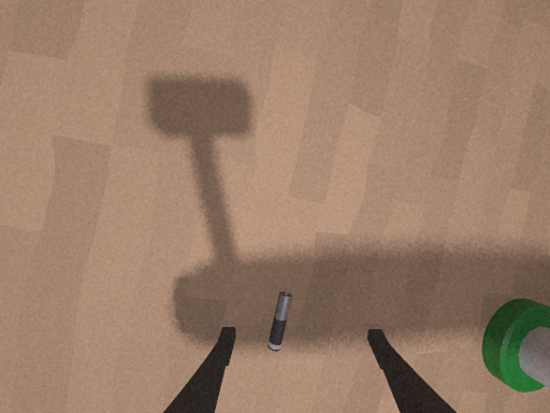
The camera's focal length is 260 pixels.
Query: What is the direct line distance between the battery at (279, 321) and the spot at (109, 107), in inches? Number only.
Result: 7.6
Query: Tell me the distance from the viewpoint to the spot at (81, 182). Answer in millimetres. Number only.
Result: 174
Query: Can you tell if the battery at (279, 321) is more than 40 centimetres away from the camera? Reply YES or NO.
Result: NO
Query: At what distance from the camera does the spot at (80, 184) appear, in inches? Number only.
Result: 6.8
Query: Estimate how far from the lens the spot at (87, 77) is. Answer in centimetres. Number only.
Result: 17.0
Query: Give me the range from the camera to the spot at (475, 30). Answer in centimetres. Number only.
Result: 23.8
